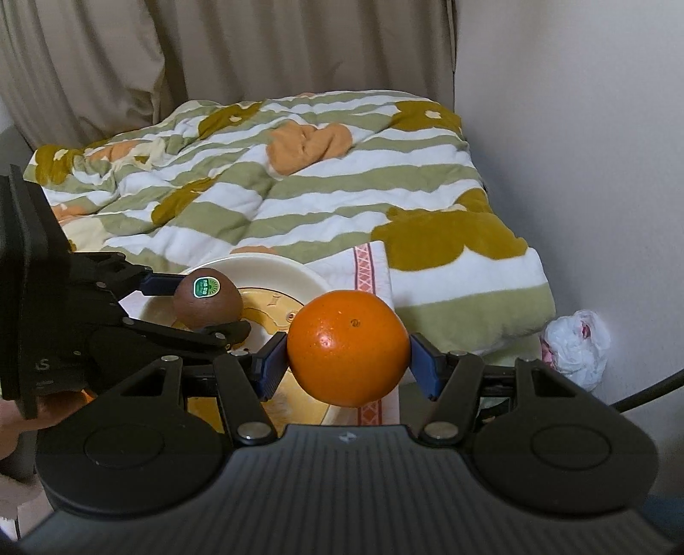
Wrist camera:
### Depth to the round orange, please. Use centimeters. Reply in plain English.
Approximately 11.7 cm.

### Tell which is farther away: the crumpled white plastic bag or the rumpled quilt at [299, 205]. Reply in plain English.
It would be the rumpled quilt.

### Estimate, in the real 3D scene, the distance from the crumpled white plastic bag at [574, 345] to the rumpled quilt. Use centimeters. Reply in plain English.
That's roughly 61.5 cm.

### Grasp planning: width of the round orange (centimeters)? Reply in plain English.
roughly 5.0 cm

